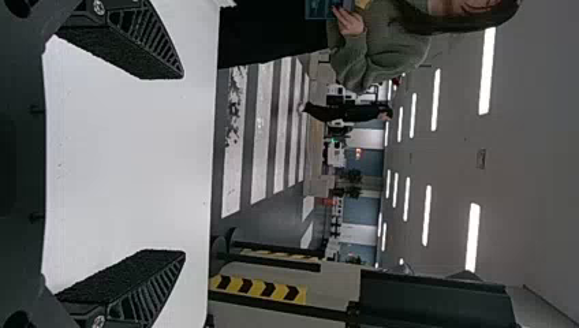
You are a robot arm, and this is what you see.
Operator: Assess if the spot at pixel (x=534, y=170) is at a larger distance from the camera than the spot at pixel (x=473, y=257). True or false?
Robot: false
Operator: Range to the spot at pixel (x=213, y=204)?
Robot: 7.9 ft
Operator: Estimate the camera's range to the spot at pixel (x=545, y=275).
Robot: 7.9 ft
